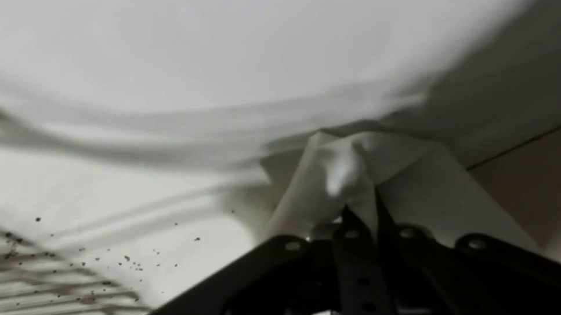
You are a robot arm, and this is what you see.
Estimate, in the real 3D scene, the distance from the surface at (101, 248) to the surface at (150, 122). Use a full sentence.
Taking depth into account, the surface at (101, 248) and the surface at (150, 122) are 0.073 m apart.
Estimate, in the real 3D scene, the distance from the surface at (517, 161) to the surface at (382, 218). Use a full sentence.
Taking depth into account, the surface at (517, 161) and the surface at (382, 218) are 0.073 m apart.
Estimate, in the real 3D scene, the distance from the surface at (334, 226) to the surface at (336, 1). Use a full sentence.
Taking depth into account, the surface at (334, 226) and the surface at (336, 1) are 0.073 m apart.
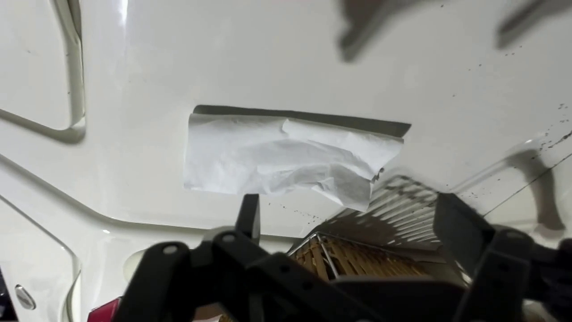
Estimate, in the real 3D scene, the distance from the surface at (105, 45) to the surface at (551, 137). Use a full sentence.
Taking depth into account, the surface at (105, 45) and the surface at (551, 137) are 0.376 m apart.
Estimate, in the real 3D scene, the distance from the surface at (515, 190) to the surface at (331, 112). Use a full sentence.
Taking depth into account, the surface at (515, 190) and the surface at (331, 112) are 0.263 m apart.
Estimate, in the real 3D scene, the distance from the surface at (436, 34) to the surface at (520, 205). Use a full sentence.
Taking depth into account, the surface at (436, 34) and the surface at (520, 205) are 0.274 m apart.
